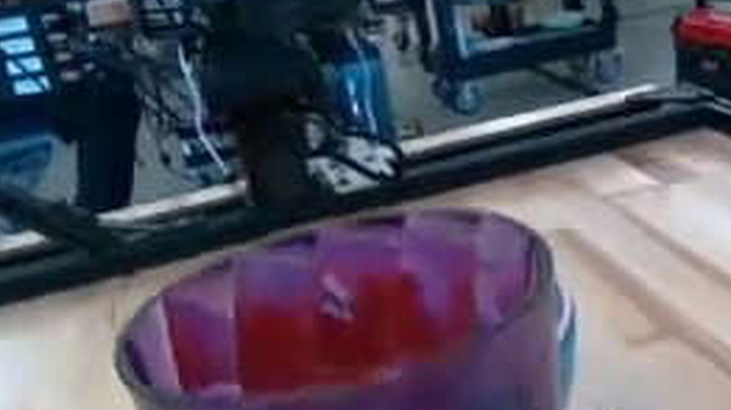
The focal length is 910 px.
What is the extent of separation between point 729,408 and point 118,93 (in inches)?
83.50

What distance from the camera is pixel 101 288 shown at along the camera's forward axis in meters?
0.71

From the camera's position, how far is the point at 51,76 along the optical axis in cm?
224.5

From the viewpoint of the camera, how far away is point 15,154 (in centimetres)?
246.5

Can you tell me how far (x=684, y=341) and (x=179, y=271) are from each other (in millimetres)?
399

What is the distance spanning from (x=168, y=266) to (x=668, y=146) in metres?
0.42

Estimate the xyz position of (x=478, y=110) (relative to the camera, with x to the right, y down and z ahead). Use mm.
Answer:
(463, -376, 3630)

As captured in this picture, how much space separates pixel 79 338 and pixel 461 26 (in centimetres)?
347.8

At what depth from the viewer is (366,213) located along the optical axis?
0.74 m

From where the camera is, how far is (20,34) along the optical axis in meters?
2.23

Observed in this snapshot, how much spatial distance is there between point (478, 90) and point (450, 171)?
10.496ft

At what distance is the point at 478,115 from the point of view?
3.65m

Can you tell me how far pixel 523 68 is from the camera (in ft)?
12.57

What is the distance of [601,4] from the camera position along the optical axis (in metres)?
3.82

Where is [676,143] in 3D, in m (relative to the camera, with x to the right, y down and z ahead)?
(0.267, -0.054, 0.748)

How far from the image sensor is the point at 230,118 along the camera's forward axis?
2.302 ft

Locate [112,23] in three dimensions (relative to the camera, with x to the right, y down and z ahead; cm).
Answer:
(-55.2, -40.2, 223.0)
